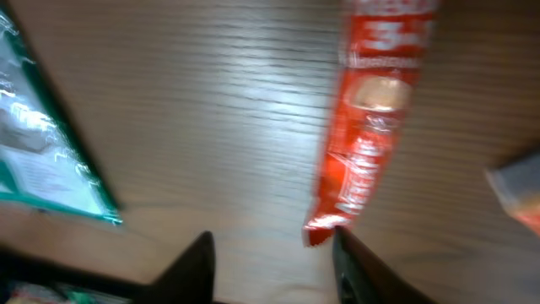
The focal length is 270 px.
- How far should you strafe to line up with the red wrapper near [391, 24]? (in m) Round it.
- right by 0.04 meters
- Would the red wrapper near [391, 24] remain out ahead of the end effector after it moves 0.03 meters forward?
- no
